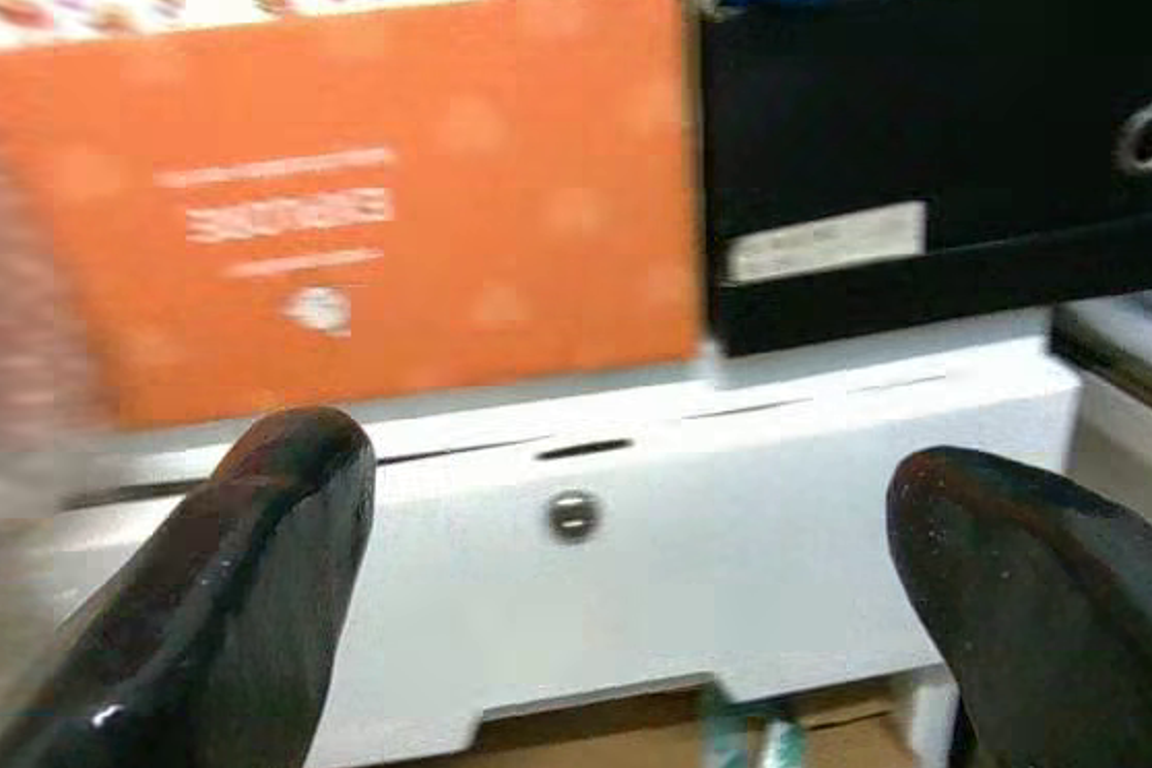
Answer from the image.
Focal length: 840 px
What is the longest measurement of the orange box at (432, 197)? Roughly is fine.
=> about 210 millimeters
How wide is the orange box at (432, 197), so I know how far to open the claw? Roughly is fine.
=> about 129 millimeters
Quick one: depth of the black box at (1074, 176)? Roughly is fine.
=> about 296 millimeters
